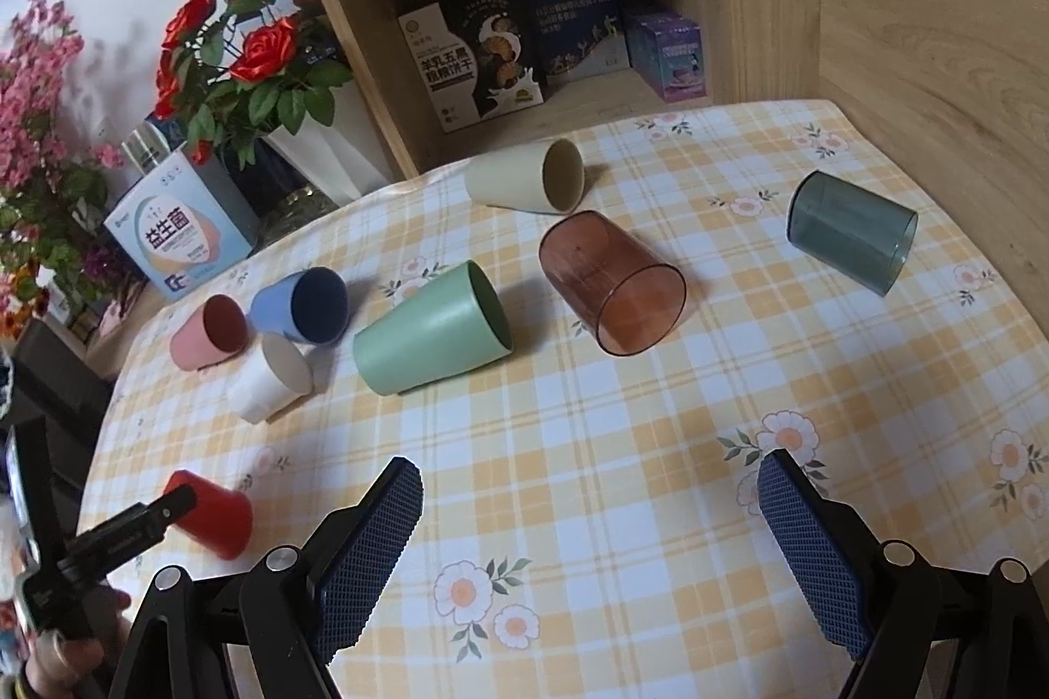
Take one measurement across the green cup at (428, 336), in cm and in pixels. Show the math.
Physical size: about 6.0 cm
Endpoints: (411, 296), (447, 377)
Size in pixels = sqrt((447 - 411)^2 + (377 - 296)^2) = 89 px
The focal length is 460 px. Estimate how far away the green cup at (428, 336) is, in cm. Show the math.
Depth = focal length * physical size / size in pixels = 460 * 6.0 / 89 = 31.0 cm
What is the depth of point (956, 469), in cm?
20.8
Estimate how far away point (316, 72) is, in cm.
35.1
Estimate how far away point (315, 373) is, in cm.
36.6
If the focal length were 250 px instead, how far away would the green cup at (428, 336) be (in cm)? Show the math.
Depth = focal length * physical size / size in pixels = 250 * 6.0 / 89 = 16.9 cm
